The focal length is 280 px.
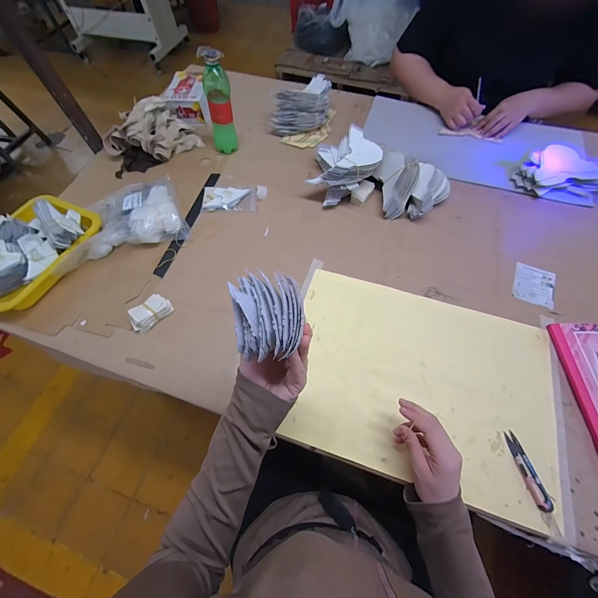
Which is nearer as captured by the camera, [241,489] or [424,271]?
[241,489]

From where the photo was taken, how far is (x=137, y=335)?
505mm

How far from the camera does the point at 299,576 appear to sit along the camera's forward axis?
0.717 feet

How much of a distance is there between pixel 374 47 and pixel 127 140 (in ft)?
6.566

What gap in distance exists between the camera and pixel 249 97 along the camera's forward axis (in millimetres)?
840

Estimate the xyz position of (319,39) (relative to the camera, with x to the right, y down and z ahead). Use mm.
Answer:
(149, -1854, 1970)

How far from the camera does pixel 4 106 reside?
5.205 ft

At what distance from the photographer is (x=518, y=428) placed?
16.76 inches

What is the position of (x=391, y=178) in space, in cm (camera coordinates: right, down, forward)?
(20.1, -26.2, 59.9)

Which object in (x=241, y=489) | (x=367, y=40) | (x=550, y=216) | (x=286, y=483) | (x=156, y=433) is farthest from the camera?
(x=367, y=40)

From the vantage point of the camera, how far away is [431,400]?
0.451 metres

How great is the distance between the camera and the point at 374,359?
480 millimetres

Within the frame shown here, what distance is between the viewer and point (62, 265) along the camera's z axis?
53.5cm

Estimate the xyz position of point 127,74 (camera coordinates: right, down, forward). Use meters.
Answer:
(-1.219, -1.596, 1.959)

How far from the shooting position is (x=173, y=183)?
0.658 meters

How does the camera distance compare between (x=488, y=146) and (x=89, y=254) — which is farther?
(x=488, y=146)

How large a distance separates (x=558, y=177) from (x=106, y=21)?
2812 mm

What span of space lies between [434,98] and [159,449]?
1.453 m

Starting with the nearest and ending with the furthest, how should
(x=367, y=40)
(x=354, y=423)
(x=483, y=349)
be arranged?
(x=354, y=423) → (x=483, y=349) → (x=367, y=40)

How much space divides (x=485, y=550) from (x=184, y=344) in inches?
45.44

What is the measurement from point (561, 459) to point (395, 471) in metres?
0.248

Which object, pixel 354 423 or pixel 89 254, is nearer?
pixel 354 423

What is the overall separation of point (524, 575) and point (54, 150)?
113.18 inches
